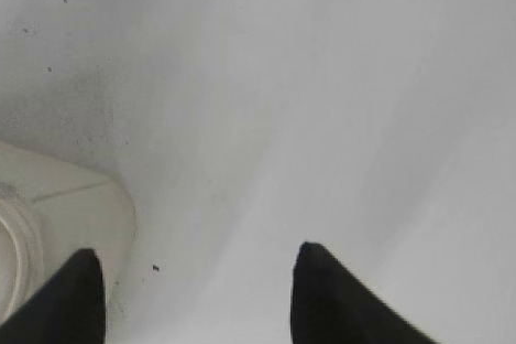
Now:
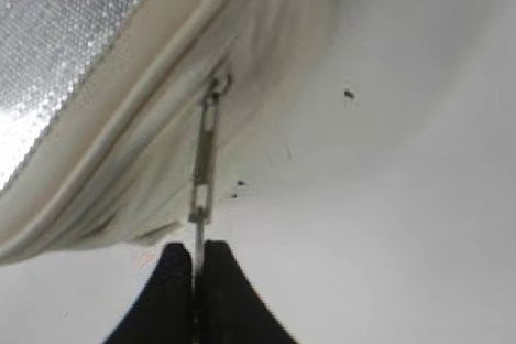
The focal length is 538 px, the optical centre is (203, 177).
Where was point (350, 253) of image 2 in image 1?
out of view
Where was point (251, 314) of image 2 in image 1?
on the gripper
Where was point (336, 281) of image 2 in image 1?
out of view
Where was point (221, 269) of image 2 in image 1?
on the gripper
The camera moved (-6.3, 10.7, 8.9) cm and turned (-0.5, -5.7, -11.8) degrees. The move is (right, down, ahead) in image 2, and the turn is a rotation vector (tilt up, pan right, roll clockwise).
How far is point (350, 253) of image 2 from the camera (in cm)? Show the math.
Same point in image 1: out of view, so can't triangulate
Depth by eye ≈ 22.6 cm
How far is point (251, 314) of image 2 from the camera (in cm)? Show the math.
Same point in image 1: it moves with the camera, so can't triangulate
Depth by eye ≈ 8.8 cm
